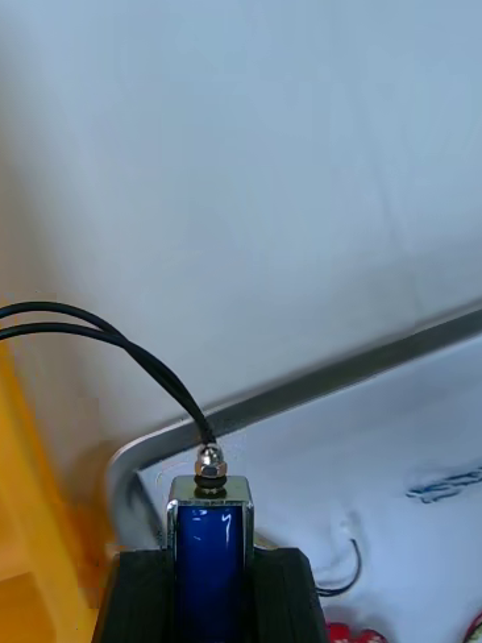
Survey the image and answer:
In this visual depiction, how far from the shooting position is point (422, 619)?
0.951ft

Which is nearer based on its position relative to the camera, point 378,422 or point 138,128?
point 138,128

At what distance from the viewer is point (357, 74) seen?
0.850 feet

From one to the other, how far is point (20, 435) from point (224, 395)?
0.105m

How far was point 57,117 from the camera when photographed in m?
0.249

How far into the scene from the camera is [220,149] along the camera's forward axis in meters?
0.257

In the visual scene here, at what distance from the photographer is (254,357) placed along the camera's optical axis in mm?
268

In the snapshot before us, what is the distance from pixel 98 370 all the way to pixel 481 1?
0.266m

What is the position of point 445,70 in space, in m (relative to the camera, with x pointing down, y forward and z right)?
(-0.125, 0.262, 0.102)

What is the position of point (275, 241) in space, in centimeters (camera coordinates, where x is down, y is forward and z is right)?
(-4.0, 26.4, 1.7)

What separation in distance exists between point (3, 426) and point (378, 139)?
8.64 inches

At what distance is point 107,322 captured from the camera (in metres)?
0.258

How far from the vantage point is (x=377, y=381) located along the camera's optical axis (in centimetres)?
27.3

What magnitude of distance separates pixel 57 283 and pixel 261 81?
5.64 inches

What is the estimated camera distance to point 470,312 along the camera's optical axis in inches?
10.78

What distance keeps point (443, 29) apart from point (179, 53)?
131mm

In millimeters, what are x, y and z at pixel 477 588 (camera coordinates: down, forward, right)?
(147, 290, 130)

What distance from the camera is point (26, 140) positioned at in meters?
0.249

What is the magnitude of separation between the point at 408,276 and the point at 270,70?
0.124 metres
